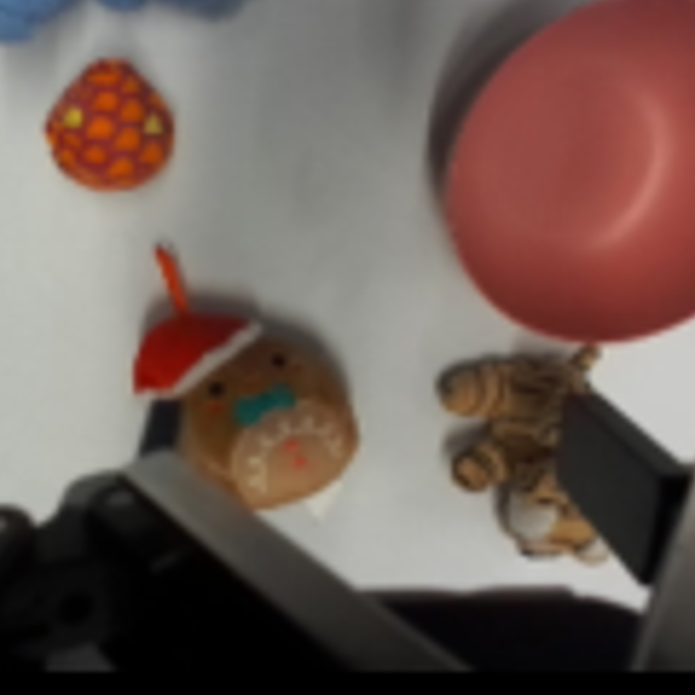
Looking through the camera, the point at column 564, row 576 is about twenty-one inches away.
Of the two, the point at column 141, row 31 and the point at column 240, row 286, the one nearest the camera is the point at column 141, row 31.
The point at column 477, row 222 sits sixteen inches from the camera.
The z-distance from the camera to the point at column 257, row 495 is fifteen inches.
The distance from the camera to the point at column 396, row 373 is eighteen inches.
The depth of the point at column 512, row 159 is sixteen inches.
